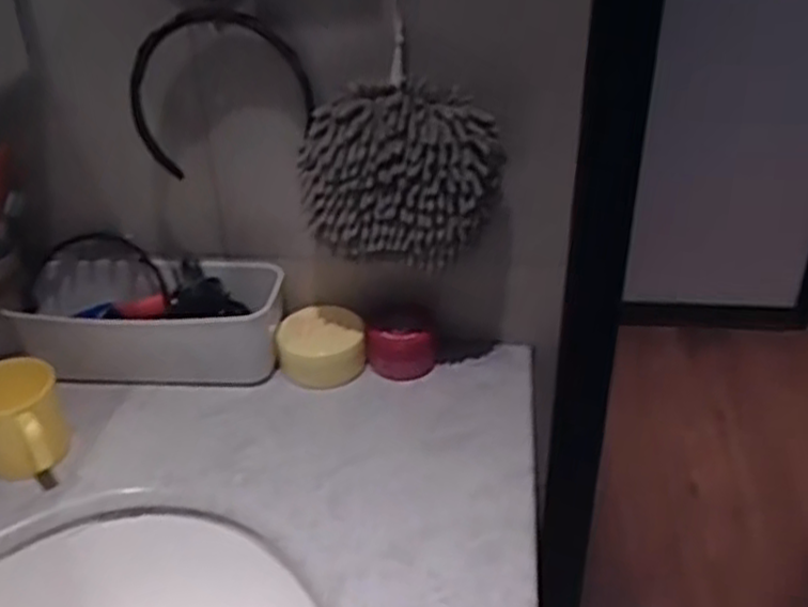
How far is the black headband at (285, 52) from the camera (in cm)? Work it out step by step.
Edges: (133, 122), (299, 58)
Real size ≈ 15.5 cm
Apparent size = √((299 − 133)² + (122 − 58)²) = 178 px
Focal length ≈ 820 px
Depth = focal length × real size ÷ apparent size = 820 × 15.5 ÷ 178 = 71.4 cm
